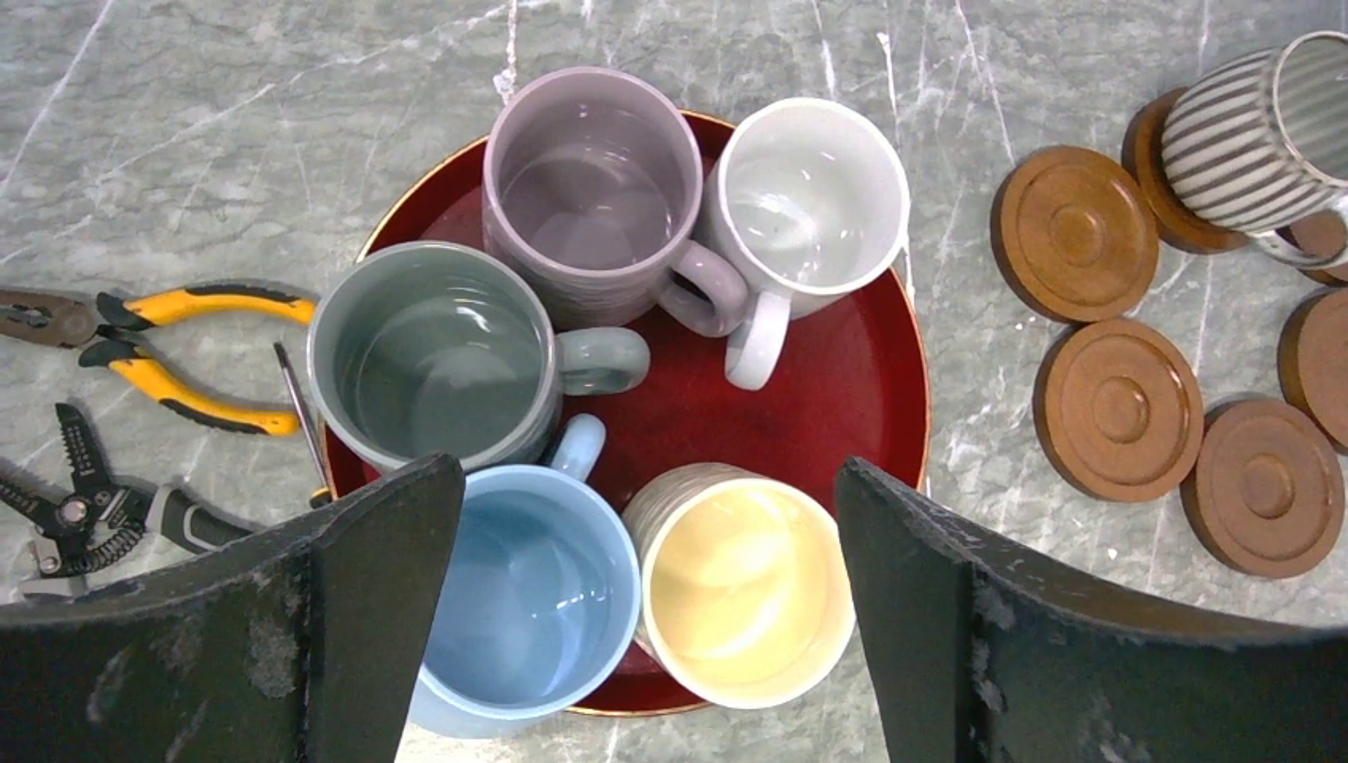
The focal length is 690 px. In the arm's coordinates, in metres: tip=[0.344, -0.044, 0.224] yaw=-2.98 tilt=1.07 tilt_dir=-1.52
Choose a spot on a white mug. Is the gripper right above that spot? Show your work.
White mug: pixel (809, 191)
Where the gripper would land: (596, 481)
Offset right in the image ≈ 0.105 m
Offset up in the image ≈ 0.147 m
Image right, in the arm's axes = (cos(yaw), sin(yaw)) = (cos(-2.98), sin(-2.98)) = (-0.987, -0.161)
Image up, in the arm's axes = (-sin(yaw), cos(yaw)) = (0.161, -0.987)
Move = offset right * image right + offset up * image up = 0.105 * (-0.987, -0.161) + 0.147 * (0.161, -0.987) = (-0.080, -0.162) m
Target = tip + move = (0.344, -0.044) + (-0.080, -0.162) = (0.264, -0.206) m
Distance to move = sqrt((-0.080)^2 + (-0.162)^2) = 0.181 m
Lined up (within 0.02 m)? 0.181 >= 0.02, so no
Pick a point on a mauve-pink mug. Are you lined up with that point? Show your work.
Mauve-pink mug: pixel (590, 182)
Where the gripper would land: (596, 481)
Offset right in the image ≈ -0.003 m
Offset up in the image ≈ 0.156 m
Image right, in the arm's axes = (cos(yaw), sin(yaw)) = (cos(-2.98), sin(-2.98)) = (-0.987, -0.161)
Image up, in the arm's axes = (-sin(yaw), cos(yaw)) = (0.161, -0.987)
Move = offset right * image right + offset up * image up = -0.003 * (-0.987, -0.161) + 0.156 * (0.161, -0.987) = (0.028, -0.153) m
Target = tip + move = (0.344, -0.044) + (0.028, -0.153) = (0.372, -0.197) m
Distance to move = sqrt(0.028^2 + (-0.153)^2) = 0.156 m
Lined up (within 0.02 m)? 0.156 >= 0.02, so no
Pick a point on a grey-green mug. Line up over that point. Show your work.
Grey-green mug: pixel (429, 358)
Where the gripper would land: (596, 481)
Offset right in the image ≈ -0.077 m
Offset up in the image ≈ 0.060 m
Image right, in the arm's axes = (cos(yaw), sin(yaw)) = (cos(-2.98), sin(-2.98)) = (-0.987, -0.161)
Image up, in the arm's axes = (-sin(yaw), cos(yaw)) = (0.161, -0.987)
Move = offset right * image right + offset up * image up = -0.077 * (-0.987, -0.161) + 0.060 * (0.161, -0.987) = (0.086, -0.047) m
Target = tip + move = (0.344, -0.044) + (0.086, -0.047) = (0.430, -0.091) m
Distance to move = sqrt(0.086^2 + (-0.047)^2) = 0.098 m
Already lined up (within 0.02 m)? 0.098 >= 0.02, so no
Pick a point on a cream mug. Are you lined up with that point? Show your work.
Cream mug: pixel (739, 588)
Where the gripper would land: (596, 481)
Offset right in the image ≈ 0.080 m
Offset up in the image ≈ -0.051 m
Image right, in the arm's axes = (cos(yaw), sin(yaw)) = (cos(-2.98), sin(-2.98)) = (-0.987, -0.161)
Image up, in the arm's axes = (-sin(yaw), cos(yaw)) = (0.161, -0.987)
Move = offset right * image right + offset up * image up = 0.080 * (-0.987, -0.161) + (-0.051) * (0.161, -0.987) = (-0.087, 0.037) m
Target = tip + move = (0.344, -0.044) + (-0.087, 0.037) = (0.257, -0.007) m
Distance to move = sqrt((-0.087)^2 + 0.037^2) = 0.095 m
Lined up (within 0.02 m)? 0.095 >= 0.02, so no
